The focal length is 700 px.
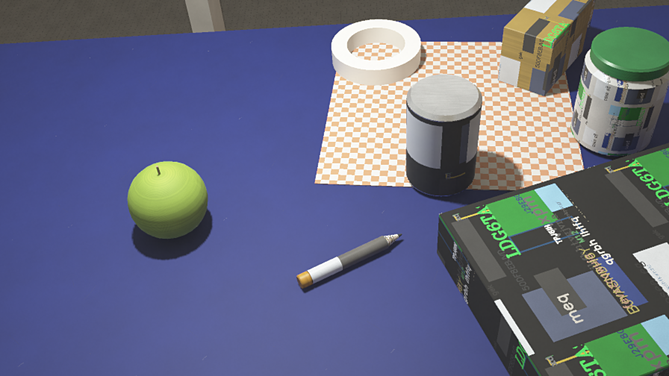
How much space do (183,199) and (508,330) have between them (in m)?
0.328

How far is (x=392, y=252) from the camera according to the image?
27.41 inches

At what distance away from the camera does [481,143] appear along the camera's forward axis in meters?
0.798

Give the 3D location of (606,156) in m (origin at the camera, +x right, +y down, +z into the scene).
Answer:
(0.299, -0.035, 0.772)

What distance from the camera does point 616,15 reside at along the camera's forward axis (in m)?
0.966

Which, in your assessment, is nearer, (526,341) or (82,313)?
(526,341)

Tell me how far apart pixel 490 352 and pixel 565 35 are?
1.336 ft

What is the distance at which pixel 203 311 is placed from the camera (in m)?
0.661

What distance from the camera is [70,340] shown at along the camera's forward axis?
2.125ft

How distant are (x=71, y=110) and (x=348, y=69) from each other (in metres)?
0.356

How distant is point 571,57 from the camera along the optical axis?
0.879 meters

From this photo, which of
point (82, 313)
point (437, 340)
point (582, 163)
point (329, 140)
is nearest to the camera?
point (437, 340)

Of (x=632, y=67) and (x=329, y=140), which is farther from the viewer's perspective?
(x=329, y=140)

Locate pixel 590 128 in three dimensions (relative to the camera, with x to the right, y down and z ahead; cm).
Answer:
(27.5, -6.4, 75.5)

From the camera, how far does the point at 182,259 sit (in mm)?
708

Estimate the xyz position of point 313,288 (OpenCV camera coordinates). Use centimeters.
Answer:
(-2.0, 9.6, 67.2)

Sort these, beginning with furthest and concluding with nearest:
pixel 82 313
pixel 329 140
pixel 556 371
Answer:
pixel 329 140 → pixel 82 313 → pixel 556 371

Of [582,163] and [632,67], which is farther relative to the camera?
[582,163]

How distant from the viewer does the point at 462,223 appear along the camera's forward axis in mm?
640

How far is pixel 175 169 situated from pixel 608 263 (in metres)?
0.411

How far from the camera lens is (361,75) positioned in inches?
34.72

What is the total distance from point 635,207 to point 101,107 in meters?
0.637

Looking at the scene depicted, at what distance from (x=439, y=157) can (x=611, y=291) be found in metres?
0.208
